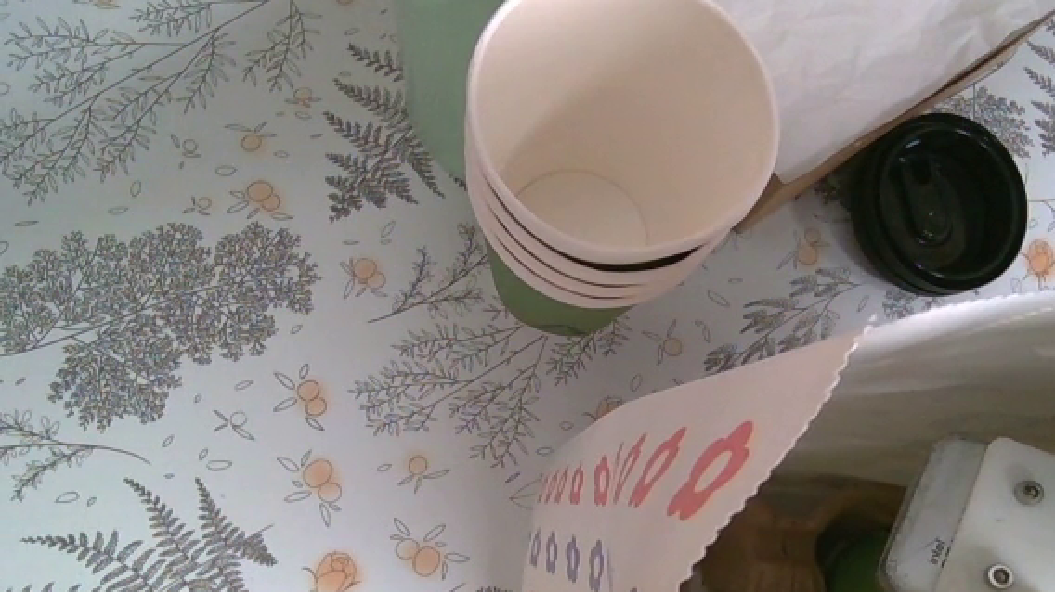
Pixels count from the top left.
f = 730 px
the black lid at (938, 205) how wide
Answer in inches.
4 inches

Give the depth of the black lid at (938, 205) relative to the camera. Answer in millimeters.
374 millimeters

